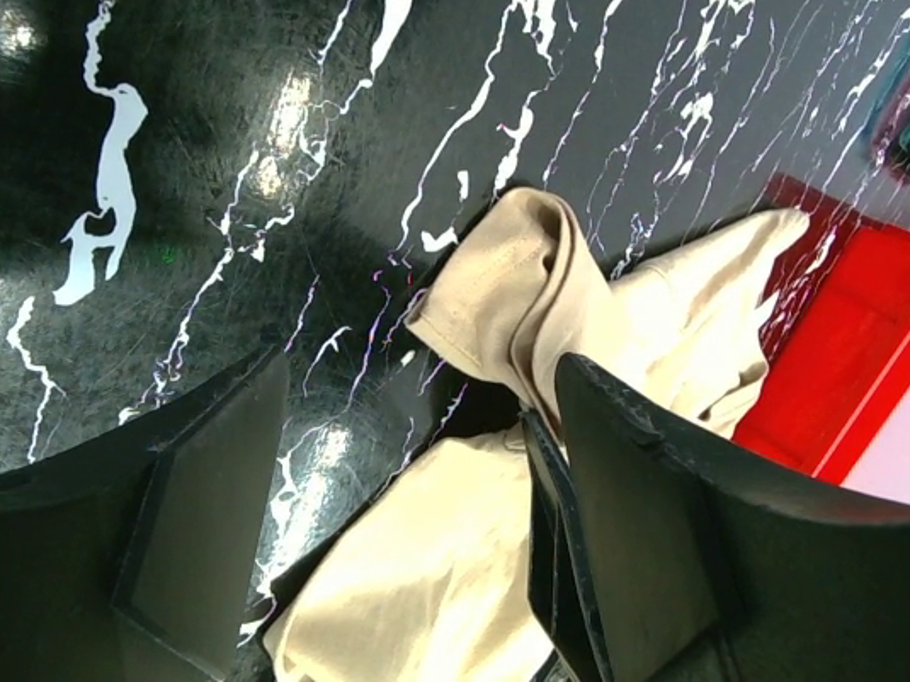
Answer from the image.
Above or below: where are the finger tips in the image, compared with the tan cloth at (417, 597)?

The finger tips appear above the tan cloth at (417, 597) in the image.

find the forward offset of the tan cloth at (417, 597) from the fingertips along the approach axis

Around 0.010 metres forward.

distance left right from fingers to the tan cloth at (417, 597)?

Roughly 0.004 metres to the left.

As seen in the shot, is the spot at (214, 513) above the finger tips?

No.

